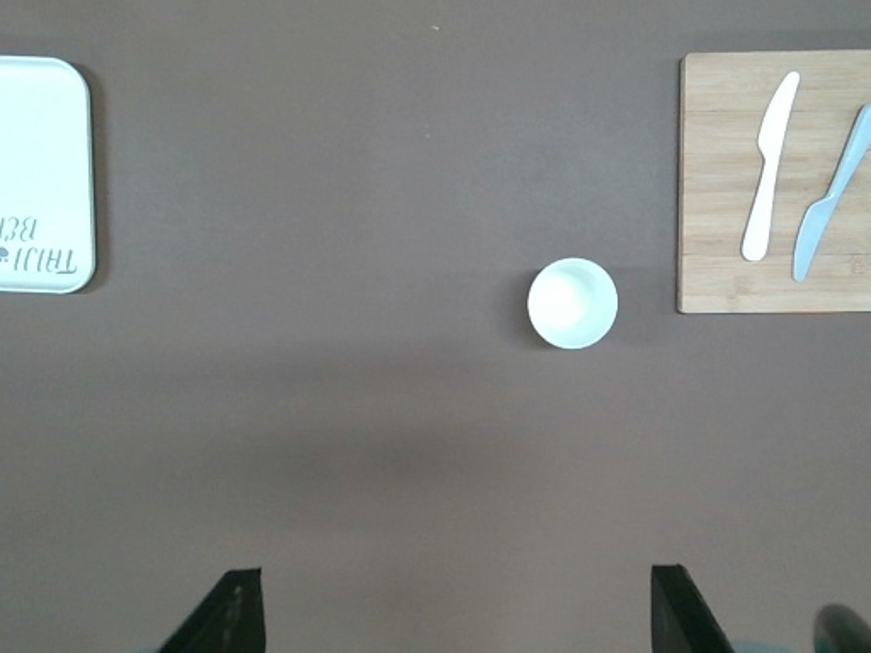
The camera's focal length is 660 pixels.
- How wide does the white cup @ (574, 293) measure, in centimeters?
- ~7.9 cm
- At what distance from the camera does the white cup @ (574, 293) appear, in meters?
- ~0.614 m
